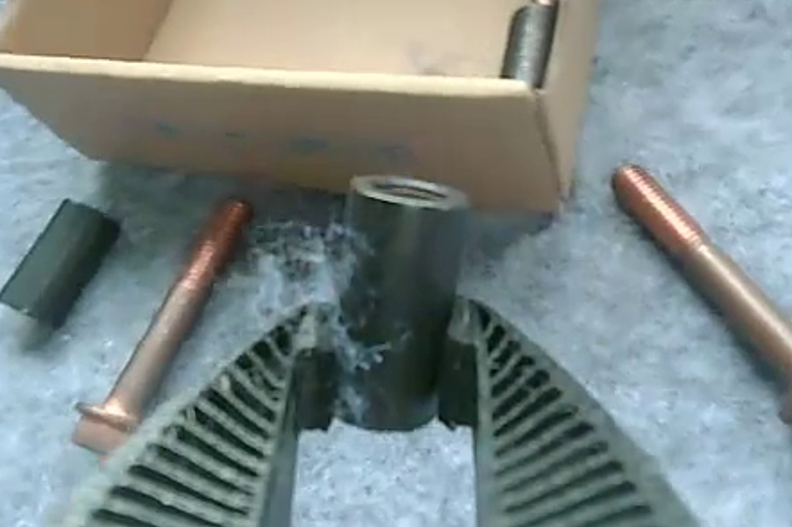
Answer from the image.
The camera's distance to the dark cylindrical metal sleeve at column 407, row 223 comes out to 11 centimetres.
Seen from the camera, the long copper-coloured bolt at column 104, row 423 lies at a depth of 19 centimetres.
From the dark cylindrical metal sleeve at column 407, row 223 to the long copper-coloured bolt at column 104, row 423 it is 13 centimetres.
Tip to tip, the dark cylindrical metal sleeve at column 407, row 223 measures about 4 centimetres.
